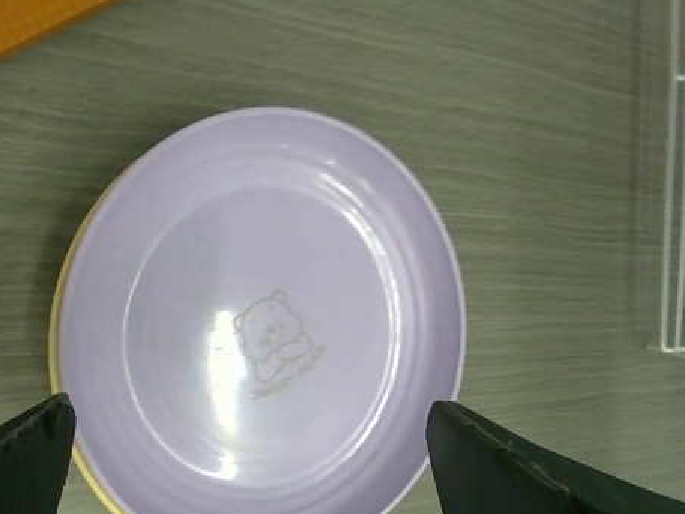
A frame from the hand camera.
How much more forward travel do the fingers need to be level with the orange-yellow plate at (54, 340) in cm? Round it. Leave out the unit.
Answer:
5
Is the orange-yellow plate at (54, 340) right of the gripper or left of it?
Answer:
left
